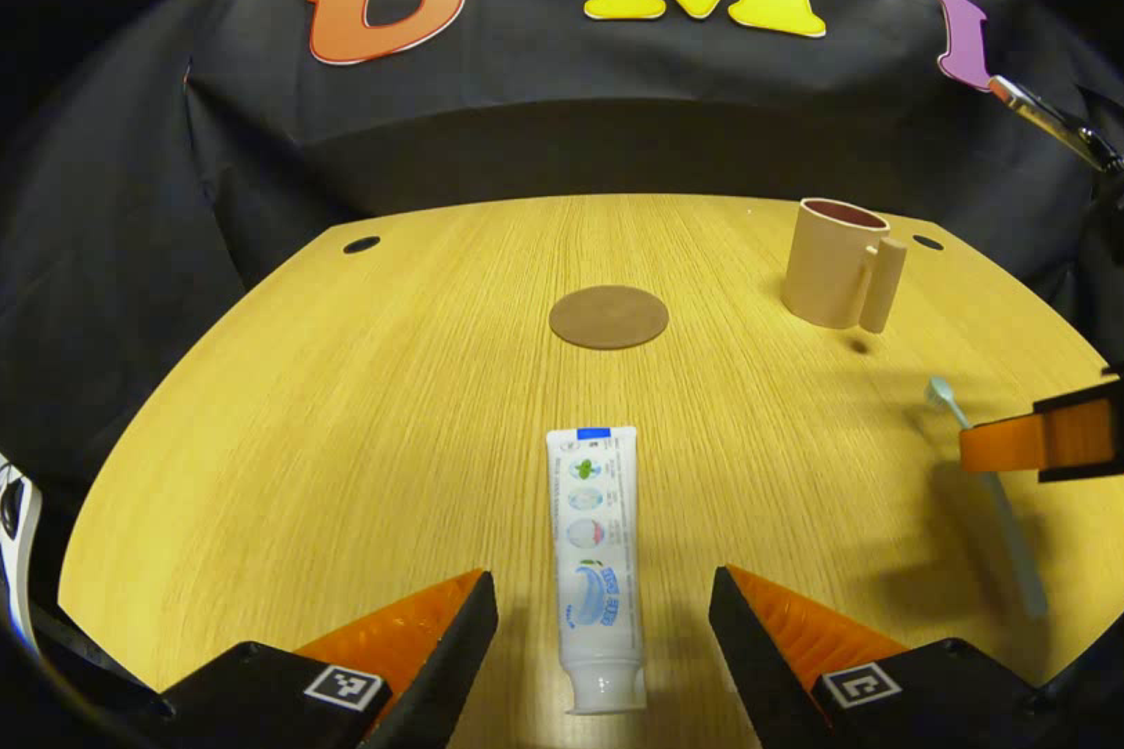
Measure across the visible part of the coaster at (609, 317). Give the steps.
Real size: about 8.5 cm
Opposite edges: (549, 317), (669, 317)
Apparent size = 669 - 549 = 120 px
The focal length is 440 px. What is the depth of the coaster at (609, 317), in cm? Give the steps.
Depth = focal length * real size / apparent size = 440 * 8.5 / 120 = 31.2 cm
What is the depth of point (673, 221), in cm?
45.2
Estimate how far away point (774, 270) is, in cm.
36.7
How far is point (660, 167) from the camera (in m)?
0.51
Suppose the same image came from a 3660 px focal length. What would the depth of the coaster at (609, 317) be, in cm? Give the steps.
Depth = focal length * real size / apparent size = 3660 * 8.5 / 120 = 259.2 cm
